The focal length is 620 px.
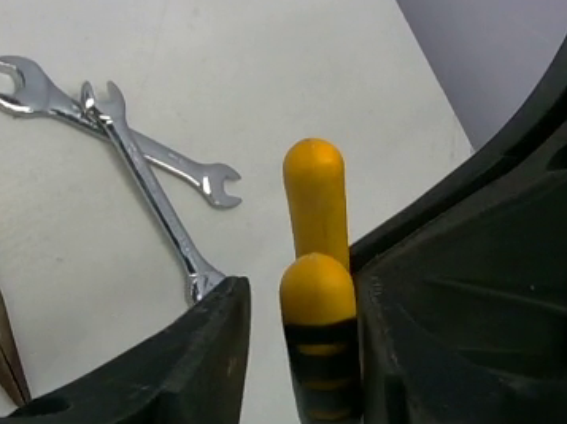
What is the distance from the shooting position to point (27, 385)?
0.291 metres

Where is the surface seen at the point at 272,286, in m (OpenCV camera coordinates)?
(-0.007, 0.048, 0.401)

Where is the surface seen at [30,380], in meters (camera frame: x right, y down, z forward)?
(-0.116, 0.078, 0.292)

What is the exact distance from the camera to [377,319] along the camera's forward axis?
0.110 m

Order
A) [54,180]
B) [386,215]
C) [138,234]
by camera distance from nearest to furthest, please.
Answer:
[54,180] → [138,234] → [386,215]

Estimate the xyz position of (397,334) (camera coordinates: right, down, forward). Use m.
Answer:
(0.019, 0.020, 0.102)

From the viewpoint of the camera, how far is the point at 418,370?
86mm

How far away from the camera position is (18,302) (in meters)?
0.299

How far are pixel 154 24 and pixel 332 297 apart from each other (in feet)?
1.077

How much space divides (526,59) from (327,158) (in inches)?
20.90

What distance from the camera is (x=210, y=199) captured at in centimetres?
38.5

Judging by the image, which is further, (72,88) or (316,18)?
(316,18)

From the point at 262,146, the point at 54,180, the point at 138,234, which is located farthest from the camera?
the point at 262,146

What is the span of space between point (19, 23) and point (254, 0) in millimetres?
183

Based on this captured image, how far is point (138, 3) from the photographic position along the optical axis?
39.6 centimetres

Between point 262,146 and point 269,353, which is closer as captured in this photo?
point 269,353

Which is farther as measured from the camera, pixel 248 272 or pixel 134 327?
pixel 248 272

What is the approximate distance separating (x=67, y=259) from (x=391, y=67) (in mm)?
355

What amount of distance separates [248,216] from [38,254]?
0.445 feet

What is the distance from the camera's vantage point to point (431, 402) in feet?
0.236

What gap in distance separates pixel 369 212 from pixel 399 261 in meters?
0.327

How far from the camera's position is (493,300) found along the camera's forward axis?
16.2cm

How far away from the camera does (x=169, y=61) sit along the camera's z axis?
398mm
